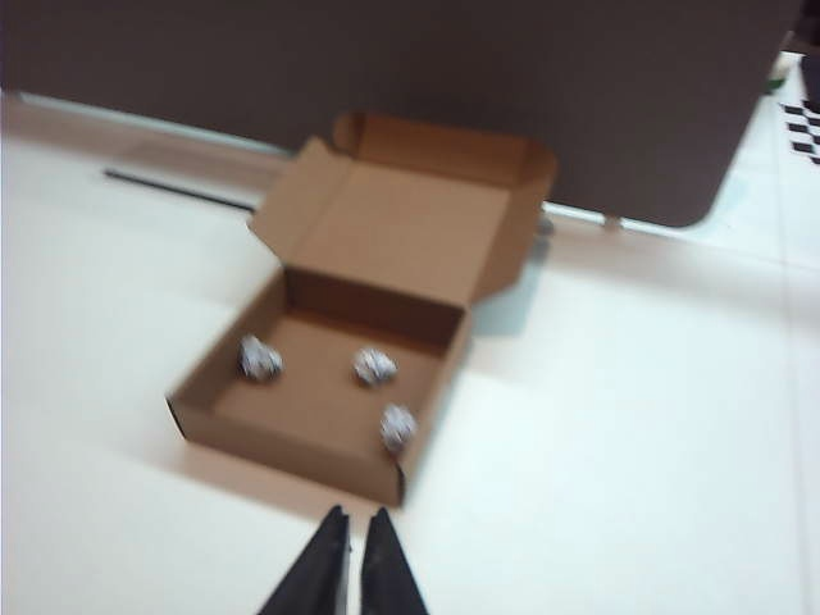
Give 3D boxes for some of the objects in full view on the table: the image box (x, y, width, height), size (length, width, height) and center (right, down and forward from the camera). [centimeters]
1. brown cardboard box: [169, 114, 387, 391]; [40.2, 27.2, 11.5]; [-3.0, -2.8, 58.0] cm

